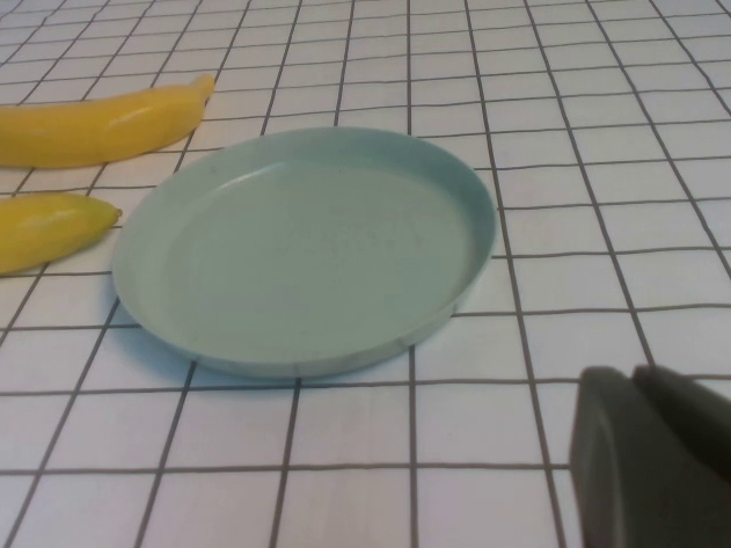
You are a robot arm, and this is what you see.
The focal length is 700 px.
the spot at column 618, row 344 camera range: 11.9 in.
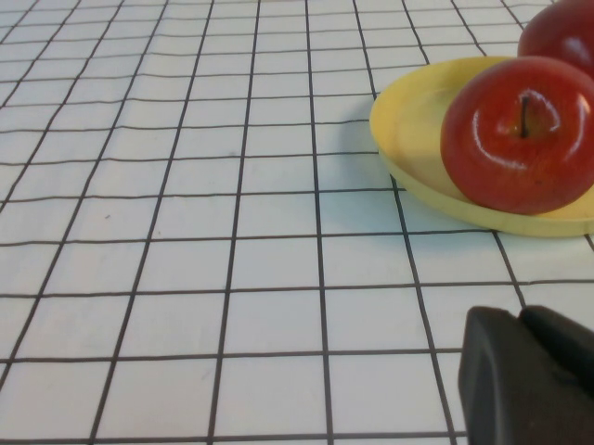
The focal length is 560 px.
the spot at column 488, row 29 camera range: 19.3 in.
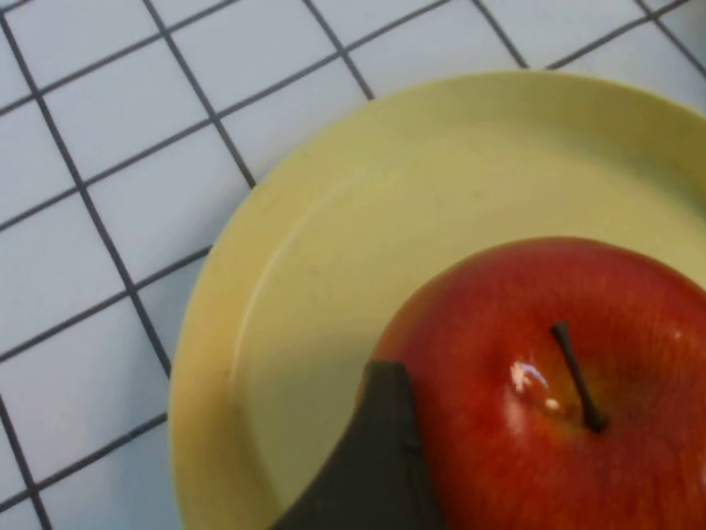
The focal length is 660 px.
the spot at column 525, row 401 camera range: 3.9 in.
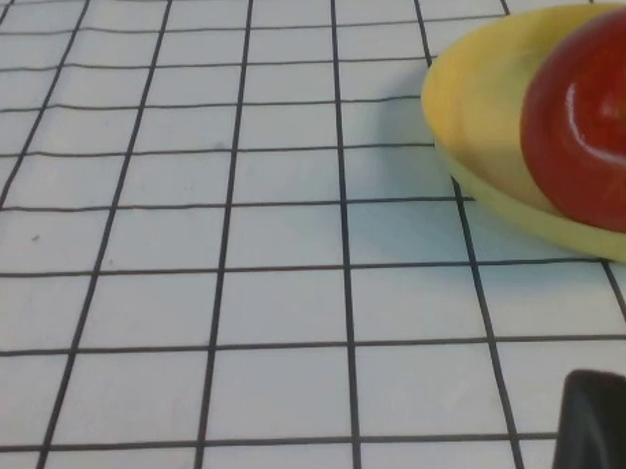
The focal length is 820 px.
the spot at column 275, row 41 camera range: 17.3 in.
